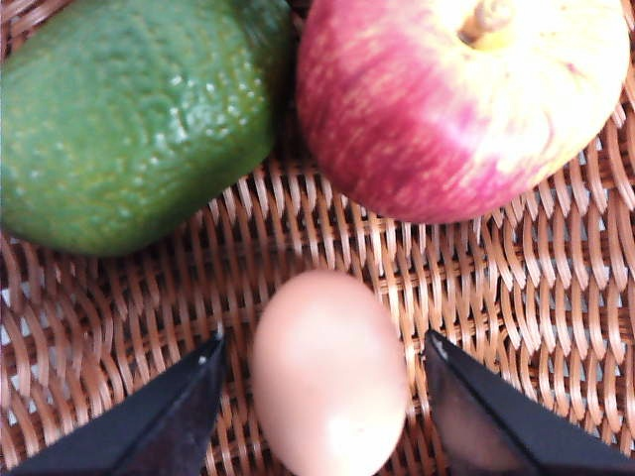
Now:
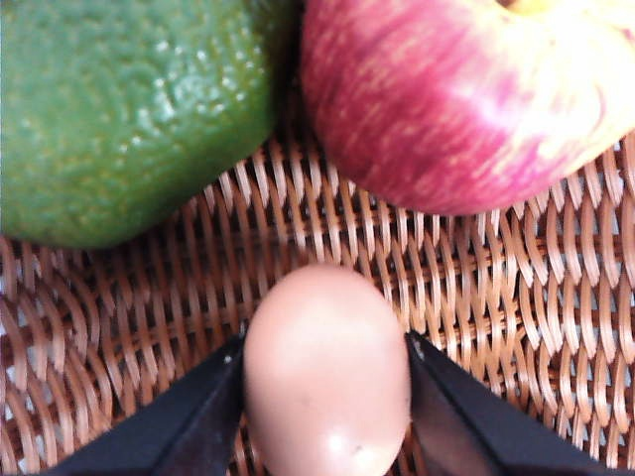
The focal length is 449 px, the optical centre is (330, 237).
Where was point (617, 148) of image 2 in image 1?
[583, 163]
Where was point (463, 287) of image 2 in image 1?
[449, 291]
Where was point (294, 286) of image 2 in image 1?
[294, 291]
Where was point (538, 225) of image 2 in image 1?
[515, 233]
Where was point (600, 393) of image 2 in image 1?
[575, 388]
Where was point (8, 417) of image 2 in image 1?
[32, 410]
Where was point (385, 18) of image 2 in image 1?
[364, 57]
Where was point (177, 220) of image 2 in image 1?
[184, 231]
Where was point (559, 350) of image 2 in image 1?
[537, 349]
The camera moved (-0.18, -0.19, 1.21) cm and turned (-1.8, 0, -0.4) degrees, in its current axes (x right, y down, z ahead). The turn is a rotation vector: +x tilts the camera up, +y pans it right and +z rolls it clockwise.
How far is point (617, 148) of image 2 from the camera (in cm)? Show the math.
Same point in image 1: (583, 163)
Lens distortion: small
Corrected for the turn = (583, 163) rotated by (1.8, 0, 0.4) degrees = (585, 150)
Shift in x = 585 - 617 = -32 px
Pixels from centre = 585 - 330 = 255 px
Depth = (focal length × move right - pixels from centre × move ahead) / shift = (449 × (-0.18) - 255 × 1.21) / (-32) = (-80.82 - 308.55) / (-32) = -389.37 / (-32) = 12.2 cm
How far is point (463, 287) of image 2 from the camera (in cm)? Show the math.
Same point in image 1: (449, 291)
Lens distortion: small
Corrected for the turn = (449, 291) rotated by (1.8, 0, 0.4) degrees = (448, 278)
Shift in x = 448 - 463 = -15 px
Pixels from centre = 448 - 330 = 118 px
Depth = (focal length × move right - pixels from centre × move ahead) / shift = (449 × (-0.18) - 118 × 1.21) / (-15) = (-80.82 - 142.78) / (-15) = -223.6 / (-15) = 14.9 cm
